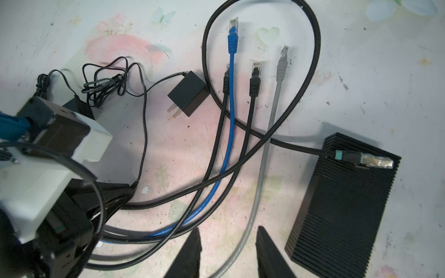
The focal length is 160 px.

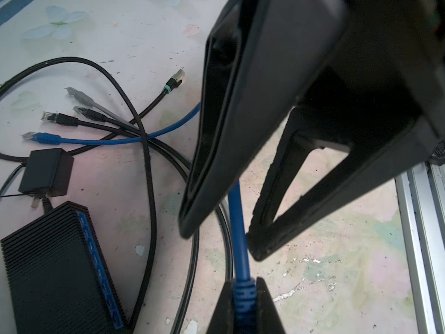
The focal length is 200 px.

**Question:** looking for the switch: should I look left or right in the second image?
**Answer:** Left

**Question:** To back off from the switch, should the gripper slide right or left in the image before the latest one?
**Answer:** Left

